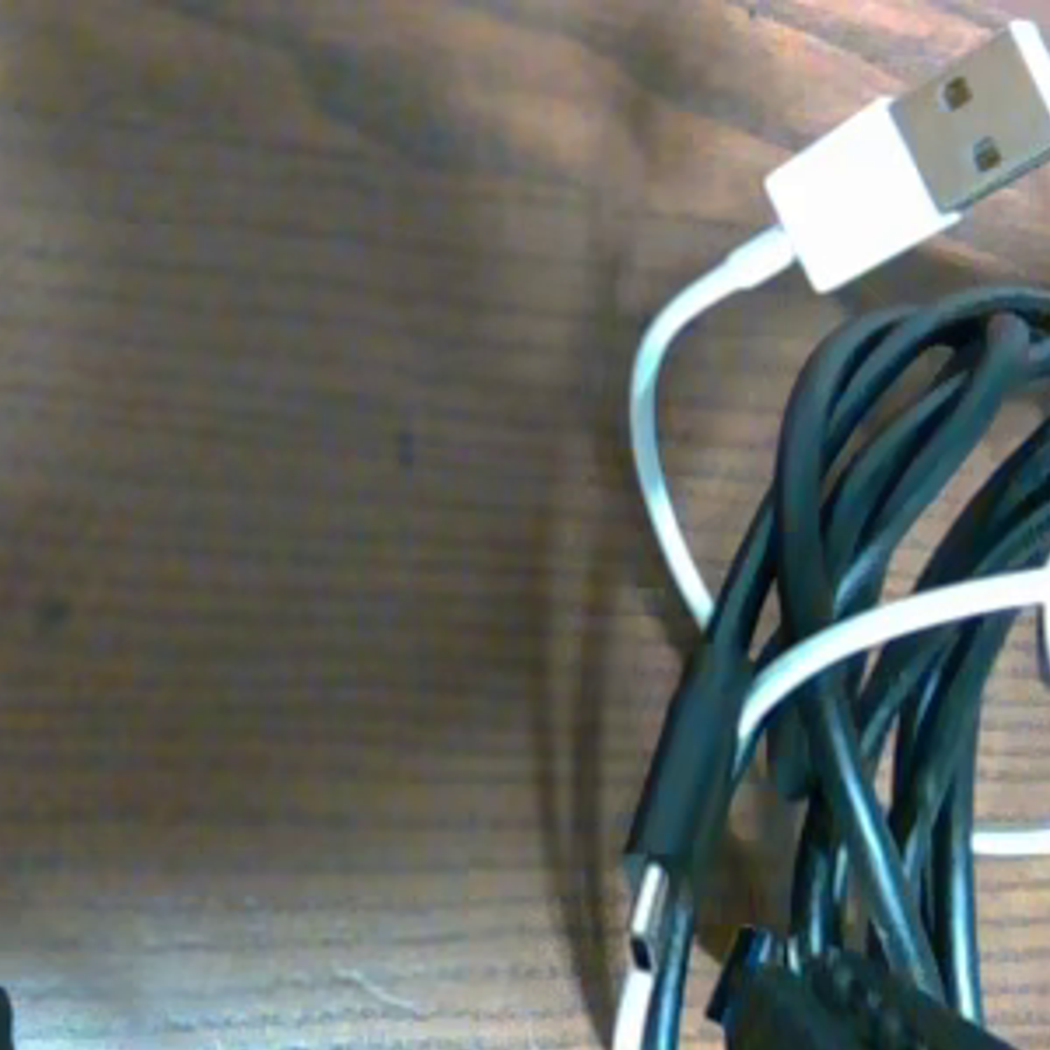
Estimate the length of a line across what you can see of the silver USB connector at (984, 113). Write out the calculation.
True size: about 1.1 cm
Endpoints: (956, 64), (1019, 173)
Apparent size = sqrt((1019 - 956)^2 + (173 - 64)^2) = 126 px
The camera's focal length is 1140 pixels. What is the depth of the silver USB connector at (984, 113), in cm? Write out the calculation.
Depth = focal length * true size / apparent size = 1140 * 1.1 / 126 = 10.0 cm
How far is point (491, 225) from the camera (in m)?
0.147
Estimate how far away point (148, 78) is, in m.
0.135
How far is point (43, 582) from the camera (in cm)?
13.0
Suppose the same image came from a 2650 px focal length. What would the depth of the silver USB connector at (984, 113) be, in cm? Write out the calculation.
Depth = focal length * true size / apparent size = 2650 * 1.1 / 126 = 23.1 cm
